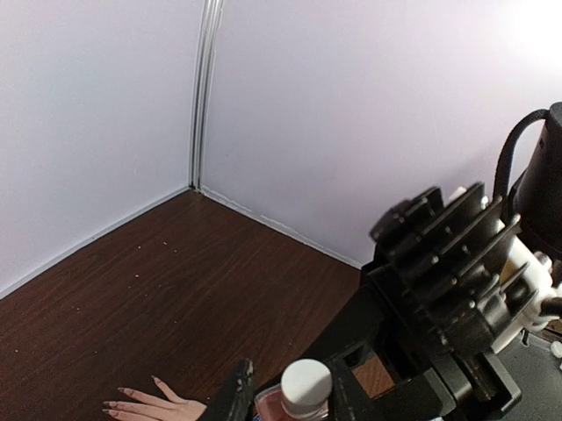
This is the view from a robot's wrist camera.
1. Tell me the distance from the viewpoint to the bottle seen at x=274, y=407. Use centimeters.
roughly 10.1 centimeters
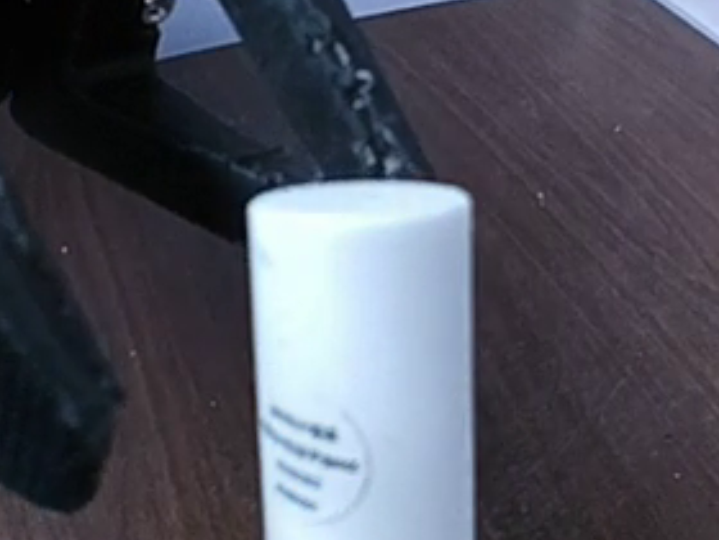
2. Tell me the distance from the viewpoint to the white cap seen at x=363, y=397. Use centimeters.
roughly 5.6 centimeters
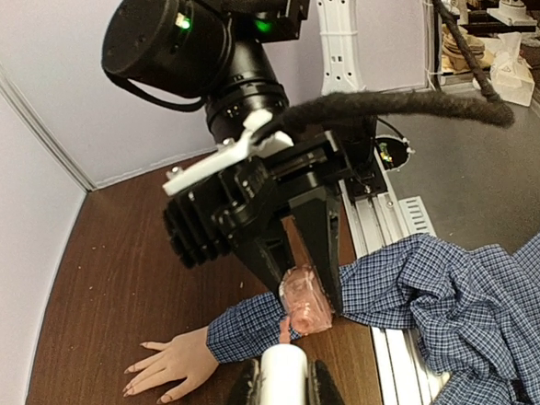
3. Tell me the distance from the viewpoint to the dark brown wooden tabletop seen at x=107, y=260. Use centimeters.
roughly 61.3 centimeters
